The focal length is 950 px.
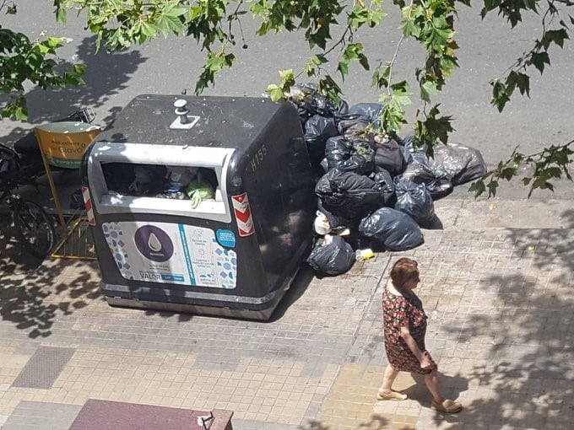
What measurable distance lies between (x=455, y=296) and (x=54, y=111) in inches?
272

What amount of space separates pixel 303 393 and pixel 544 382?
180 cm

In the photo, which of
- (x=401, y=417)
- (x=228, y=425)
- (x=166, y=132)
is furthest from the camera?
(x=166, y=132)

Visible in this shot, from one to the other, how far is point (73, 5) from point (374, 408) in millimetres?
3758

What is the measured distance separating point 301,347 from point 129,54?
7.45 metres

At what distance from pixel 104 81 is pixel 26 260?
14.1ft

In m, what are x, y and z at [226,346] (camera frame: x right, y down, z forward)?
(-0.51, 1.12, 8.02)

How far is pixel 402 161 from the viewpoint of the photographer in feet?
31.4

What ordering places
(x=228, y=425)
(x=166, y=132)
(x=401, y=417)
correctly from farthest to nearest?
1. (x=166, y=132)
2. (x=401, y=417)
3. (x=228, y=425)

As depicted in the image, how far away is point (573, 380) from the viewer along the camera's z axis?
6922 mm

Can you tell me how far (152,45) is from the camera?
14.1m

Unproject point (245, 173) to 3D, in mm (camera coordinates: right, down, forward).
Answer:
(-336, -336, 7637)

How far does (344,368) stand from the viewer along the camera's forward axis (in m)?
7.49

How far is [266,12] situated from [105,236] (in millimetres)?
3041

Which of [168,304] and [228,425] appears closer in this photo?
[228,425]

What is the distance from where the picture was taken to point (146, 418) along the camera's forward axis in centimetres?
522

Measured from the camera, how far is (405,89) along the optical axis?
5723 mm

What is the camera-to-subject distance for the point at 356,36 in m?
13.3

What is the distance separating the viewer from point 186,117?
27.0ft

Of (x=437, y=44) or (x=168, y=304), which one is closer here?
(x=437, y=44)

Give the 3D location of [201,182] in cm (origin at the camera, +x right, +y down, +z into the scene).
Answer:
(-72, -27, 799)

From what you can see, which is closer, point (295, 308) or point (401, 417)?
point (401, 417)

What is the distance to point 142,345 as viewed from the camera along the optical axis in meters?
8.20
